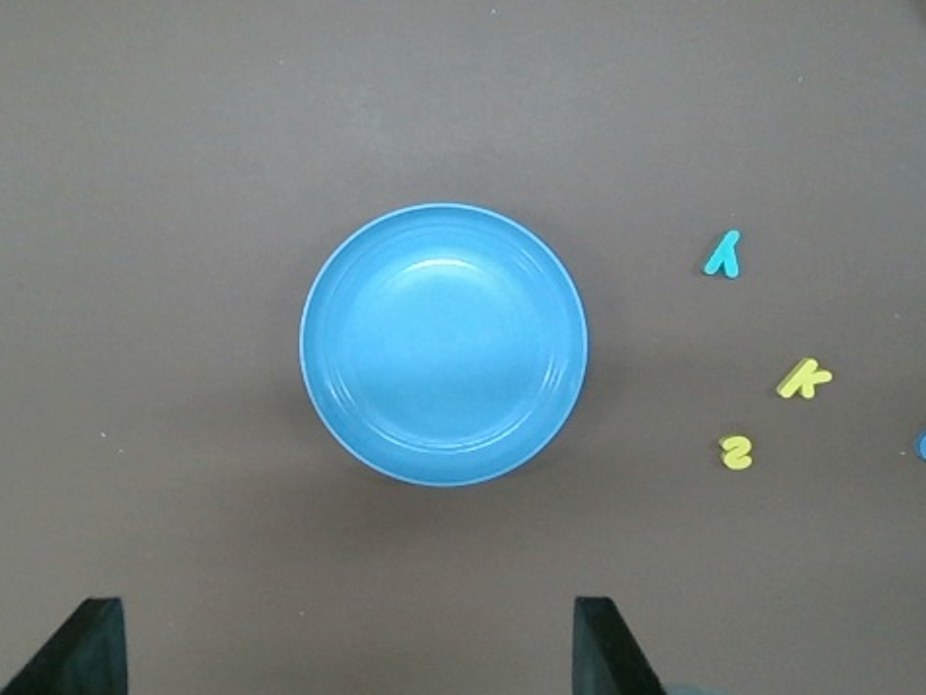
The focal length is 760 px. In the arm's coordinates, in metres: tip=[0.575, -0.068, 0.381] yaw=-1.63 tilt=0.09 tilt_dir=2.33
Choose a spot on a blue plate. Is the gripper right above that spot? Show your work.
Blue plate: at (443, 320)
Where the gripper would land: (419, 331)
Offset right in the picture ~ 0.018 m
Offset up in the picture ~ 0.008 m
Picture right, in the arm's axes = (cos(yaw), sin(yaw)) = (cos(-1.63), sin(-1.63)) = (-0.059, -0.998)
Picture up, in the arm's axes = (-sin(yaw), cos(yaw)) = (0.998, -0.059)
Move = offset right * picture right + offset up * picture up = 0.018 * (-0.059, -0.998) + 0.008 * (0.998, -0.059) = (0.007, -0.018) m
New position = tip + move = (0.575, -0.068) + (0.007, -0.018) = (0.582, -0.086) m
Distance to move = sqrt(0.007**2 + (-0.018)**2) = 0.019 m
Lined up (within 0.02 m)? 0.019 < 0.02, so yes
